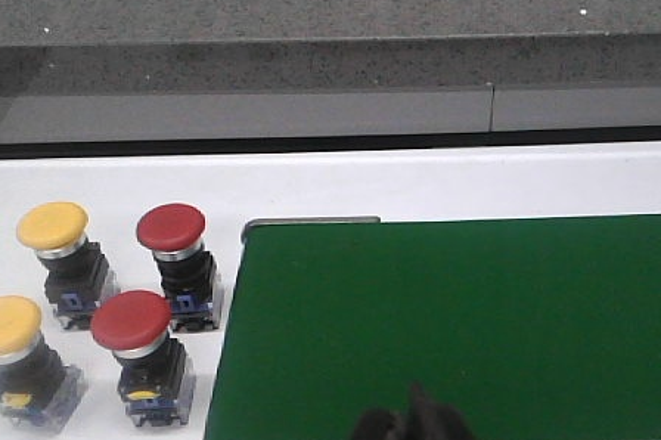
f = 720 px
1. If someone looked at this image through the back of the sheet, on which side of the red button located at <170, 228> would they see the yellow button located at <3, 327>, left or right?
right
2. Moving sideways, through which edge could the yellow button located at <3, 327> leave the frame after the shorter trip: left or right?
left
